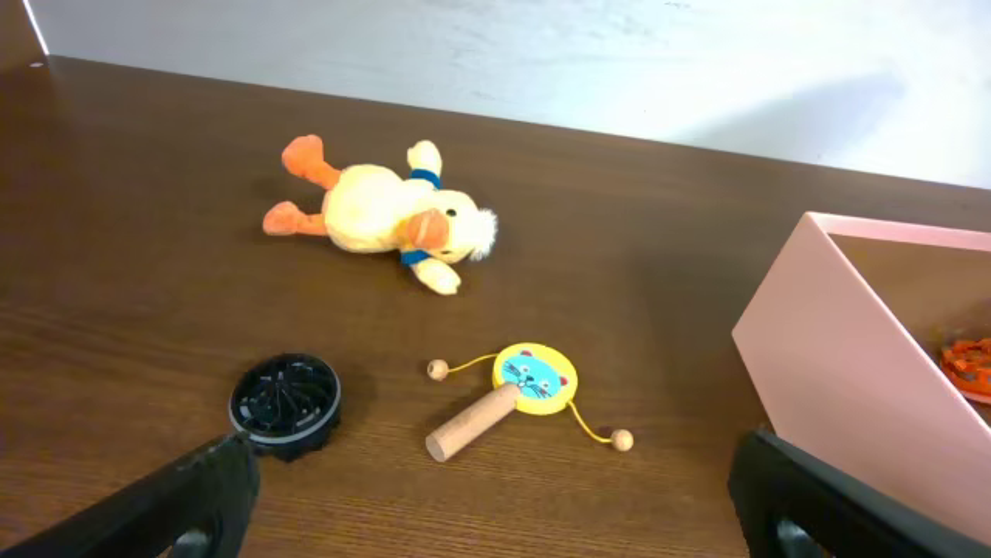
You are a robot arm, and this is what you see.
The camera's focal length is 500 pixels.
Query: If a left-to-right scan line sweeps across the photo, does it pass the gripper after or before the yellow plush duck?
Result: After.
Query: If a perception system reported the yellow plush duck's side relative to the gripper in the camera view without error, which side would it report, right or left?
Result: Left.
